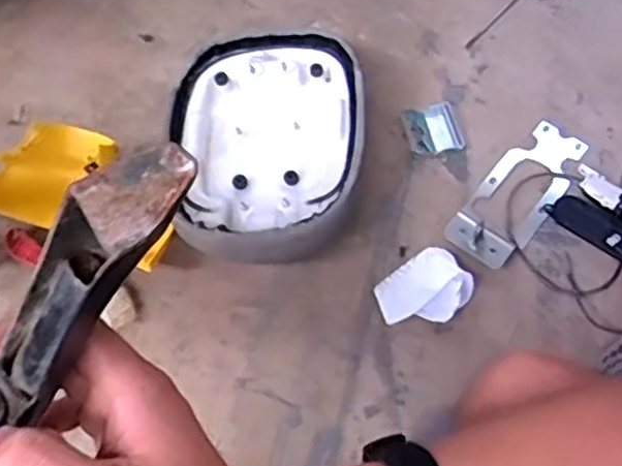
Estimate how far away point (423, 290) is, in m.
0.917
